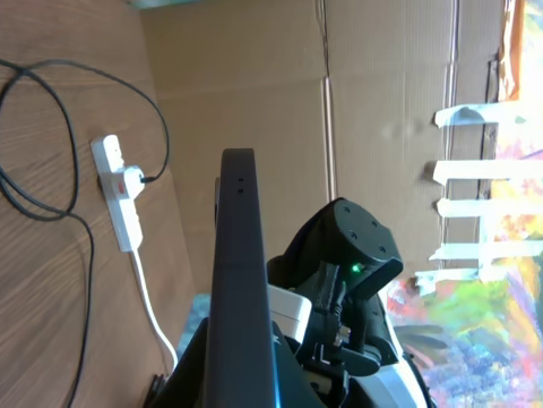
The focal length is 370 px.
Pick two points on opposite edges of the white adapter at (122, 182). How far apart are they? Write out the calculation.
Actual size ≈ 20.7 cm
Endpoints: (109, 134), (140, 245)
Size in the image = √((140 − 109)² + (245 − 134)²) = 115 px
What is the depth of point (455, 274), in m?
1.073
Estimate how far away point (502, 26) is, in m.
0.837
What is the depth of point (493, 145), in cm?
93.1
